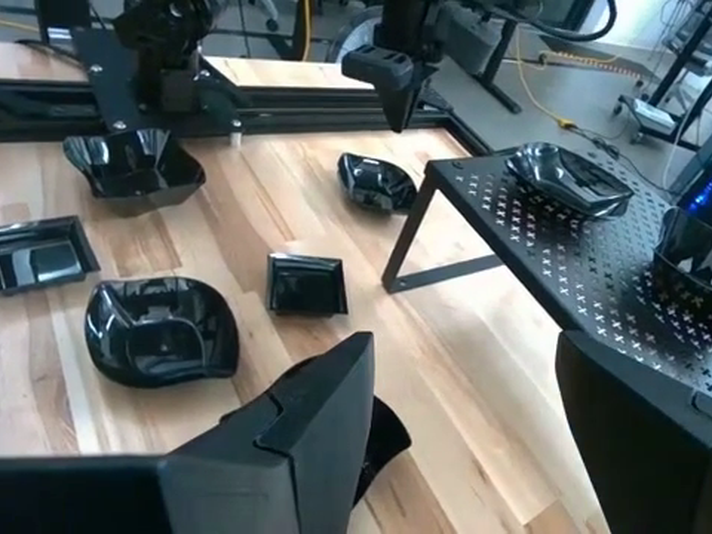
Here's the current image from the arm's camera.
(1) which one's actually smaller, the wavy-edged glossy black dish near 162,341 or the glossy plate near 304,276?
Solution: the glossy plate
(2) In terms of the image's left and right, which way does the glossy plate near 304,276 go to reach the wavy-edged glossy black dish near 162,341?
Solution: left
